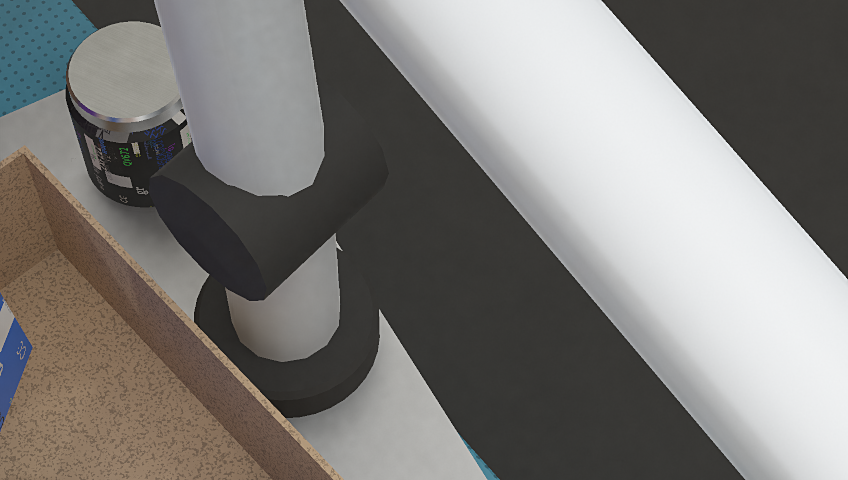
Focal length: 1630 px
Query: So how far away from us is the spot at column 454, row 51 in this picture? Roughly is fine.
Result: Approx. 547 mm
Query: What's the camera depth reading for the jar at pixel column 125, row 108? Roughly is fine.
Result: Approx. 1034 mm
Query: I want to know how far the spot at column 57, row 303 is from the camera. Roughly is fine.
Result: Approx. 1078 mm
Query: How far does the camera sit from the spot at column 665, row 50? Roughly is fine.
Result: Approx. 1959 mm
